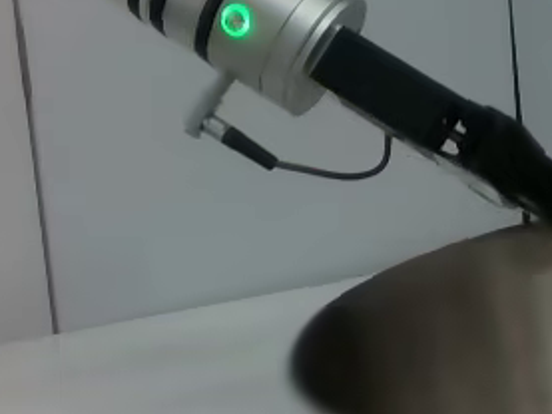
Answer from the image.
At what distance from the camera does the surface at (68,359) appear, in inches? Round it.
About 32 in

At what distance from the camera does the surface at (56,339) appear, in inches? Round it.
About 34 in

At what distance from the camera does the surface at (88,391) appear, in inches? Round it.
About 29 in

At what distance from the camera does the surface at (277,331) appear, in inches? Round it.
About 32 in

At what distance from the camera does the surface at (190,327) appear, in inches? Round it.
About 33 in

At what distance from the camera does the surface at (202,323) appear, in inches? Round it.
About 34 in

